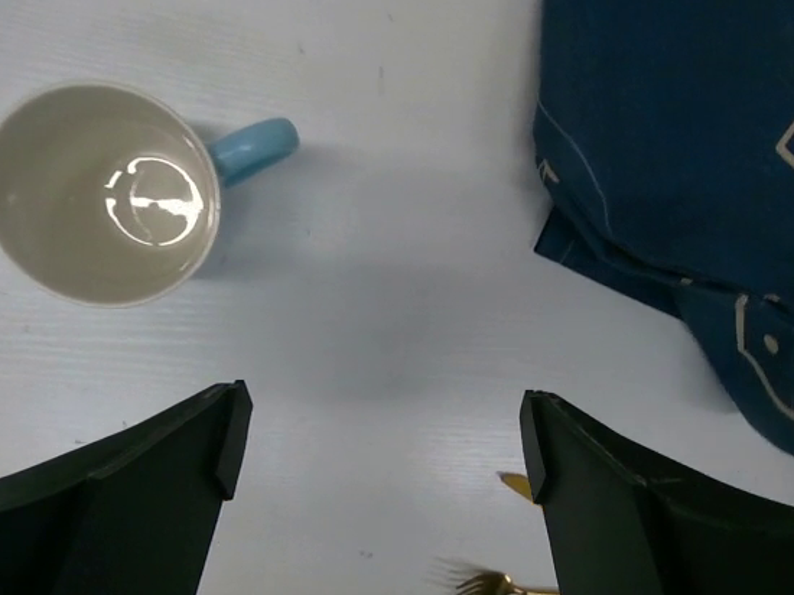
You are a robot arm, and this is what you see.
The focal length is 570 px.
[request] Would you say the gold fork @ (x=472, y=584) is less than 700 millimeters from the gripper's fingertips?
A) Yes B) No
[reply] A)
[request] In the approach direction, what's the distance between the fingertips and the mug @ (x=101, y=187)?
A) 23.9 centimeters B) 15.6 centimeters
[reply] B)
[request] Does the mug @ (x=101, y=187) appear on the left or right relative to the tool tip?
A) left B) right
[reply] A)
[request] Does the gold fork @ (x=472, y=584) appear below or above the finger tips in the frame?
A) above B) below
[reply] B)
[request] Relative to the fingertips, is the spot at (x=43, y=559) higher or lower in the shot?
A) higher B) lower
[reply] B)
